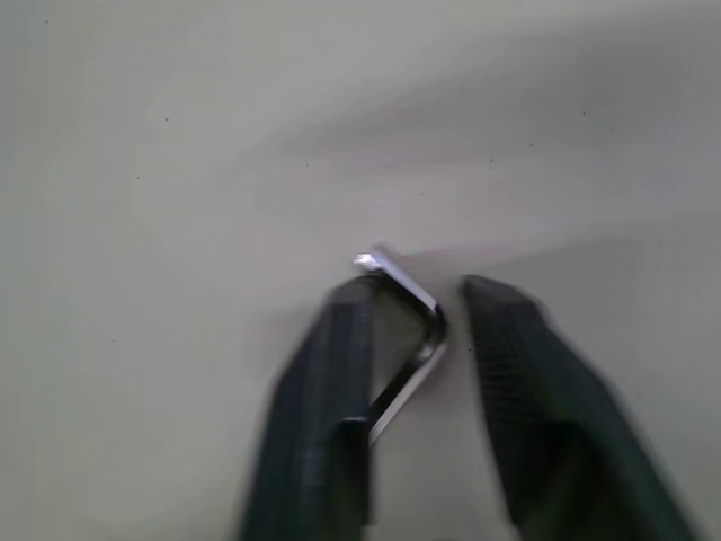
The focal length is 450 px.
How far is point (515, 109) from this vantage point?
10.3 centimetres

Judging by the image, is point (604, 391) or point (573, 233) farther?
point (573, 233)

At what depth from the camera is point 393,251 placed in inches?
4.01

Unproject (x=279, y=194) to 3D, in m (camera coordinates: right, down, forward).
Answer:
(-0.017, -0.017, 0.102)

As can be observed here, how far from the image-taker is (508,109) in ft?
0.339

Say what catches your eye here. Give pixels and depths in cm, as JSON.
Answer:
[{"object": "loose hex key", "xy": [403, 333], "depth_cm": 9.9}]

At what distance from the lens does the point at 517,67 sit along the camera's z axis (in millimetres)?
104

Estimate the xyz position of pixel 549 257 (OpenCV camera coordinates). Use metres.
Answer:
(0.043, -0.003, 0.099)

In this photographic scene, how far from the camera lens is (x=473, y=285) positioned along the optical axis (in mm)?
88

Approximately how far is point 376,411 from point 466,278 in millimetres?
34

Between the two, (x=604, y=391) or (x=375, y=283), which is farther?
(x=375, y=283)

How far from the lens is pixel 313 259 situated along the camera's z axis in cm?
10.2

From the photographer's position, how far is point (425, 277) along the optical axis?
10.0 cm

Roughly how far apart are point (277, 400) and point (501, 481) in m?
0.042

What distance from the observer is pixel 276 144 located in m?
0.104

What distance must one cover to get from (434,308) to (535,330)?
29 millimetres
